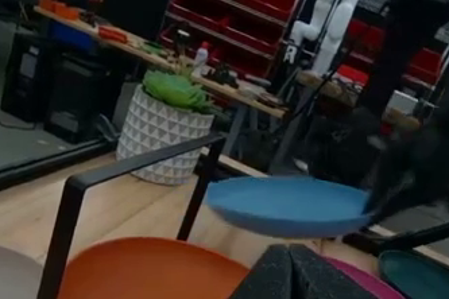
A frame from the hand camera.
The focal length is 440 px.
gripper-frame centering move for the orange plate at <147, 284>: left 0.096 m, down 0.134 m
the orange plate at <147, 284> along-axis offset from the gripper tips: 0.207 m
